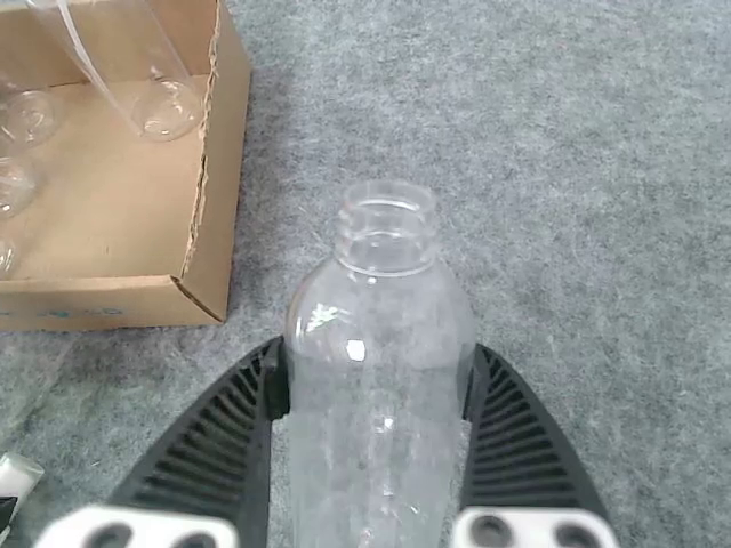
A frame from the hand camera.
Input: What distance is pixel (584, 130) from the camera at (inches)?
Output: roughly 11.3 inches
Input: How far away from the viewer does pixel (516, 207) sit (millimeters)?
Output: roughly 268 millimeters
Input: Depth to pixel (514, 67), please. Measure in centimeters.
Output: roughly 31.1 centimeters
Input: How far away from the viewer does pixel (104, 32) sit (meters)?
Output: roughly 0.265 meters
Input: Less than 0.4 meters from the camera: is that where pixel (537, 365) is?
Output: yep
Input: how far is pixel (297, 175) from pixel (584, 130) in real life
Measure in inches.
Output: roughly 6.3 inches
